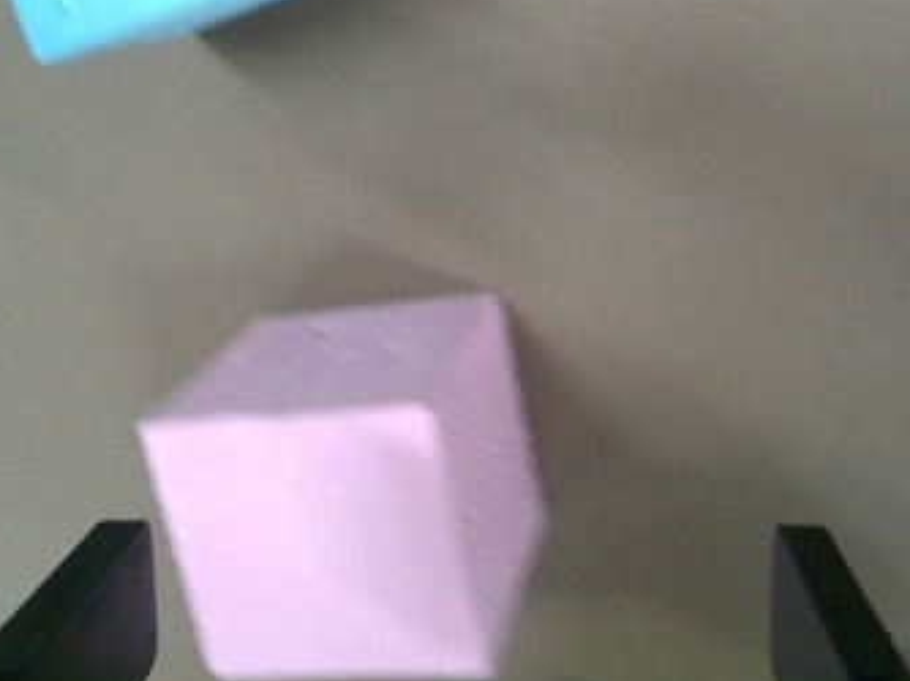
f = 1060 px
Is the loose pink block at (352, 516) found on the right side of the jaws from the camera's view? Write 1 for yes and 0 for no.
0
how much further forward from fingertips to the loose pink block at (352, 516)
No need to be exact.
About 4 centimetres.
